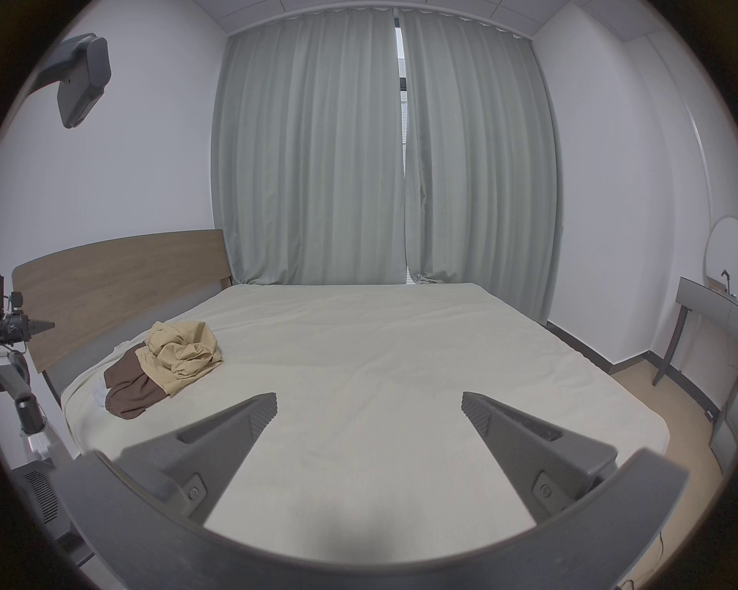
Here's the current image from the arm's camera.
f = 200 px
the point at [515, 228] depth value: 1.3 m.
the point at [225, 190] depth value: 1.2 m.
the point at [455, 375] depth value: 0.5 m.
